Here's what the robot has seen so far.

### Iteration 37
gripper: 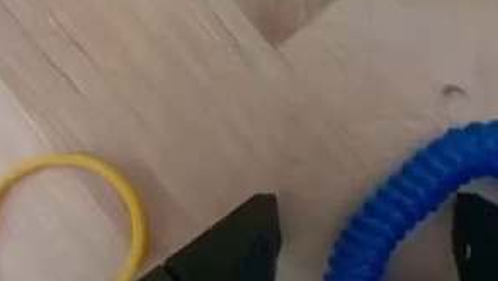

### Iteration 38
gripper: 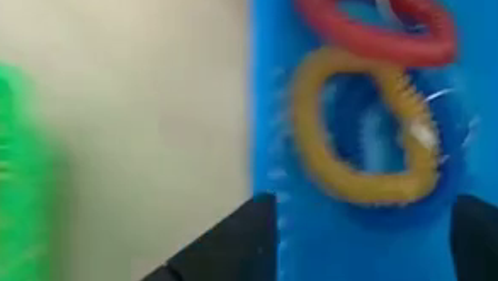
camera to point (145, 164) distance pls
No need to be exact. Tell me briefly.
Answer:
About 20 cm.
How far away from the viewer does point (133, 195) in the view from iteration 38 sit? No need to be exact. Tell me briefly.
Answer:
Around 20 cm.
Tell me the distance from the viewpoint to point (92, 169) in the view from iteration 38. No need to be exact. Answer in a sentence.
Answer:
I'd estimate 20 cm.
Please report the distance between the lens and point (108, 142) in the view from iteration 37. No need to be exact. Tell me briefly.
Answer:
About 11 cm from the camera.
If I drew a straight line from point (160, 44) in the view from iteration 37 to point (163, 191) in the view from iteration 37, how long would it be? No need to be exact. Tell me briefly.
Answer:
Close to 3 cm.
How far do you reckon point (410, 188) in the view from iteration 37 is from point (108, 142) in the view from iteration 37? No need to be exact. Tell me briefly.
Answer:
6 cm
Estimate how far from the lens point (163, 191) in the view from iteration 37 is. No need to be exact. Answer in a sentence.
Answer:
That's 10 cm.
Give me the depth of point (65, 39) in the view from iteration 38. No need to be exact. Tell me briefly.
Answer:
Roughly 20 cm.
